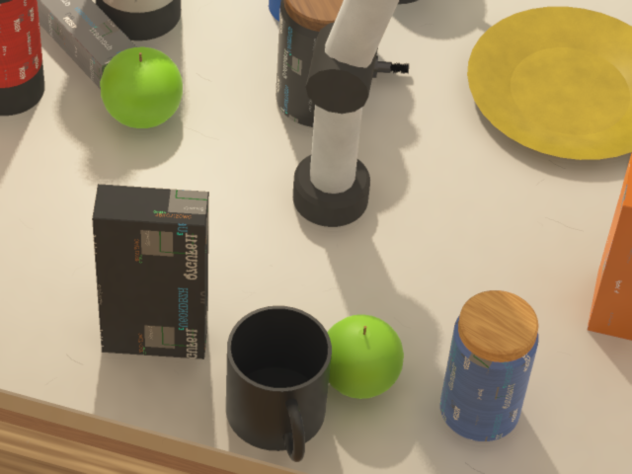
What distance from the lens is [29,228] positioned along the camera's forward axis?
167.5cm

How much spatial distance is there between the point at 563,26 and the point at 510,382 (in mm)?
519

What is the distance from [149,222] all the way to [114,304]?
0.388 feet

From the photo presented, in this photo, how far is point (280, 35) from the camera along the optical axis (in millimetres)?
1709

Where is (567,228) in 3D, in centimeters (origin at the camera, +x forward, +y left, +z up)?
(170.9, -23.8, 0.8)

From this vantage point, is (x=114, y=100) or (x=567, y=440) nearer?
(x=567, y=440)

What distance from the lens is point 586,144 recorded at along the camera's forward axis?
176.3 centimetres

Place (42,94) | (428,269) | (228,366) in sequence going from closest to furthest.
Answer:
(228,366), (428,269), (42,94)

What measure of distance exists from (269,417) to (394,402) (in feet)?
0.435

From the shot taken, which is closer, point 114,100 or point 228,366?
point 228,366

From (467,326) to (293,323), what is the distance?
0.158 meters

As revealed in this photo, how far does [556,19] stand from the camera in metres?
1.866

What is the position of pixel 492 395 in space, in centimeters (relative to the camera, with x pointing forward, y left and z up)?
(149.2, -14.6, -13.1)

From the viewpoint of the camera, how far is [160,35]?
72.41 inches

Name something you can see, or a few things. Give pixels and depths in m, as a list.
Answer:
- plate [557, 81]: 1.825 m
- box [152, 270]: 1.495 m

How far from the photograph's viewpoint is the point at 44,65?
180.7 centimetres

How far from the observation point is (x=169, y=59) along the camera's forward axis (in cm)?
173.5

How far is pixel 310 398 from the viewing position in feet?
4.895
